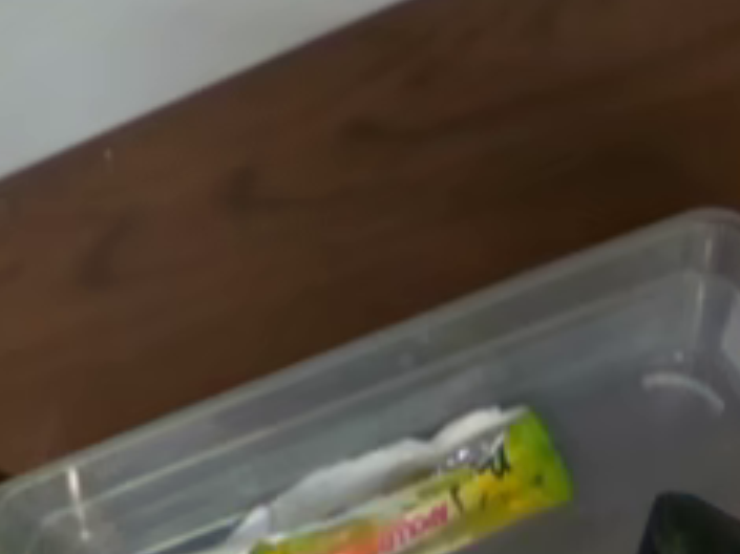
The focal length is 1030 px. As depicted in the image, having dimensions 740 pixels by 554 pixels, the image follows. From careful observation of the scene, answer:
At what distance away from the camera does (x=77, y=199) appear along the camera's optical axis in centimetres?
59.5

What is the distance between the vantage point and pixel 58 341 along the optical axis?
552 millimetres

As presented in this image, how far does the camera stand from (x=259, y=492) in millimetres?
476

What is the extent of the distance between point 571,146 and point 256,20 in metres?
0.19

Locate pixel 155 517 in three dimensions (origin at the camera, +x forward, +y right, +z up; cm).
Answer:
(47.2, -9.9, -11.2)

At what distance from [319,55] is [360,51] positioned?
0.080 ft

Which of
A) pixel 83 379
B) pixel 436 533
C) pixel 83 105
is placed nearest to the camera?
pixel 436 533

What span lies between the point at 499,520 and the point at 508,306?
94 mm

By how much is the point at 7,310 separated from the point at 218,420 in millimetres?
198

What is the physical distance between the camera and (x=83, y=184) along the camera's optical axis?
1.969 ft

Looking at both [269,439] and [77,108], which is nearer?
[269,439]

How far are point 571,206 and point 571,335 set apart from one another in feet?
0.32

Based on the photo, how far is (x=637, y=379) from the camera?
0.49m

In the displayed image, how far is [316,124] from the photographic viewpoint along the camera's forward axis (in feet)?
1.94

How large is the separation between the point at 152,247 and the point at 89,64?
11.2 cm

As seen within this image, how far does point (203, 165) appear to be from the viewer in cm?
59.2

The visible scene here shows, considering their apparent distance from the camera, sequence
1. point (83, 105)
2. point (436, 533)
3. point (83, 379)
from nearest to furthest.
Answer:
1. point (436, 533)
2. point (83, 379)
3. point (83, 105)

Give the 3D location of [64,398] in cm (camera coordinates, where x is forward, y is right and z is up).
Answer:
(53.5, -16.3, -6.6)

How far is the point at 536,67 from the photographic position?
1.914ft

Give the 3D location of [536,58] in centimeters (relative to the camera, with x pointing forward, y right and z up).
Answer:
(58.6, 8.7, 12.0)

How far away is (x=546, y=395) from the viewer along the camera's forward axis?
0.49 metres

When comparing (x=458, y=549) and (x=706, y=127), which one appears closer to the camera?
(x=458, y=549)

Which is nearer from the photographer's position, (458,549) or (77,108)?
(458,549)
